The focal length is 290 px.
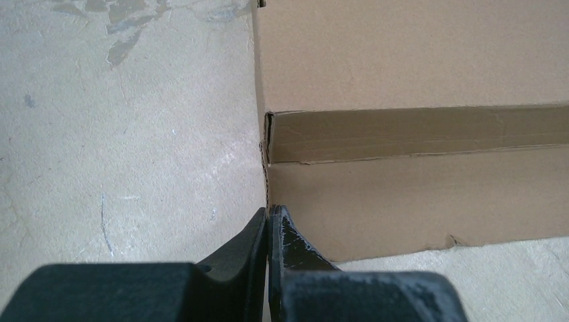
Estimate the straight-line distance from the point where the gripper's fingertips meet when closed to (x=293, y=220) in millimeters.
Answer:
23

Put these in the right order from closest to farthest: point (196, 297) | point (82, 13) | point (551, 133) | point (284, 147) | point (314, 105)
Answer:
point (196, 297)
point (314, 105)
point (284, 147)
point (551, 133)
point (82, 13)

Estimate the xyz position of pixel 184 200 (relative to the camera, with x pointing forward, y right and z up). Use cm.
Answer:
(16.8, -6.0, -2.2)

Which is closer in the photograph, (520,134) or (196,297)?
(196,297)

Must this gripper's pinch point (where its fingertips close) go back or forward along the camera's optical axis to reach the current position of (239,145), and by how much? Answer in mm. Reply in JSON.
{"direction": "forward", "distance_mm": 35}

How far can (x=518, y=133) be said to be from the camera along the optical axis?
0.557ft

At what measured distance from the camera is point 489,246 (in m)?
0.176

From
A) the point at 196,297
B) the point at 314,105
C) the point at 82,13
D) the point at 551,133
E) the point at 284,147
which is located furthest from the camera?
the point at 82,13

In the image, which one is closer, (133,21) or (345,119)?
(345,119)

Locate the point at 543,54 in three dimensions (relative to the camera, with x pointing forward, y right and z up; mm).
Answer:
(151, 135, 57)

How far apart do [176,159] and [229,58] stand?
0.273 feet

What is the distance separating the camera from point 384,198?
17.4cm

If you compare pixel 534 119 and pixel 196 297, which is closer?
pixel 196 297

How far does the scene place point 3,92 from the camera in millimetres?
181

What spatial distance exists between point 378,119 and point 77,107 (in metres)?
0.183

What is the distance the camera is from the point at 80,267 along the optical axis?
0.033 metres

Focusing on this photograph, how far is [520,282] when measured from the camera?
6.67 inches

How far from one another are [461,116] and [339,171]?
0.070m

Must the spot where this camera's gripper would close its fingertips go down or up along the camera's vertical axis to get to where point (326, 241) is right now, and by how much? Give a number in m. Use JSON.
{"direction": "down", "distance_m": 0.020}

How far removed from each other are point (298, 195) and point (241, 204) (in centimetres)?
3.3

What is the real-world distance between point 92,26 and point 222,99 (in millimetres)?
113

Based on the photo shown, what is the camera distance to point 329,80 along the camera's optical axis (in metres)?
0.131

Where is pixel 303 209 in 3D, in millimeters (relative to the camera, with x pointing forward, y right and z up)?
(169, 9, -28)

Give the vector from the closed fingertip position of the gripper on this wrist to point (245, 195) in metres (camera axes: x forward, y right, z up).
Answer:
(0.024, -0.018, 0.005)

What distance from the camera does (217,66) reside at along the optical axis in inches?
8.04

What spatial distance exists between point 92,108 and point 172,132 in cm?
5.5

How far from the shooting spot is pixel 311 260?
0.266 ft
